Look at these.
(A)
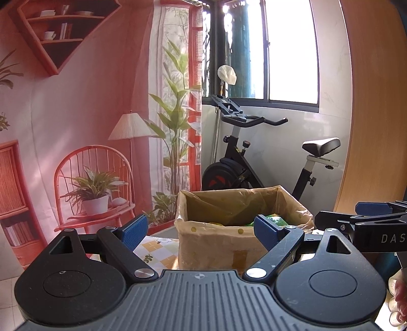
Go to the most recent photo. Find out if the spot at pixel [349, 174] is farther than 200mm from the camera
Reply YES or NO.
YES
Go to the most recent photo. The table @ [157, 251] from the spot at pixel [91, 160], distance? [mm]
489mm
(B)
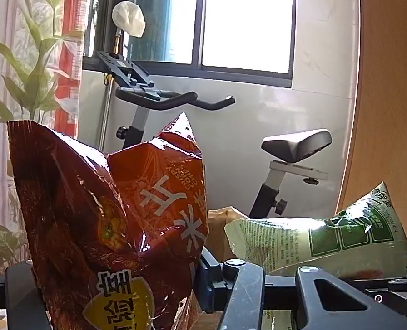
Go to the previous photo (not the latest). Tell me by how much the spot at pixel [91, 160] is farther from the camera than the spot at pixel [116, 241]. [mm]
658mm
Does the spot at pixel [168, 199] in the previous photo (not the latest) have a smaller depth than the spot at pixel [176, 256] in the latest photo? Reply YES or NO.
NO
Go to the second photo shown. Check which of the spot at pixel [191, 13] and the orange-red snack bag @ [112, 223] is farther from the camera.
the spot at pixel [191, 13]
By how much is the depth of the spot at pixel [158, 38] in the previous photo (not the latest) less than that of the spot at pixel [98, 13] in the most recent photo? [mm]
865mm
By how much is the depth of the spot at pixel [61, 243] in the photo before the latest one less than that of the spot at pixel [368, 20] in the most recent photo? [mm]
571mm
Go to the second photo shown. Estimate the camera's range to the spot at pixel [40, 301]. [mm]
72mm
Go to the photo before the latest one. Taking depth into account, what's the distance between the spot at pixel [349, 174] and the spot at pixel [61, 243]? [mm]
809mm
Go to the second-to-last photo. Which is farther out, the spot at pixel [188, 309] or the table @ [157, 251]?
the table @ [157, 251]
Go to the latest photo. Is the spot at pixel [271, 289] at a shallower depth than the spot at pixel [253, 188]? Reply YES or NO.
YES
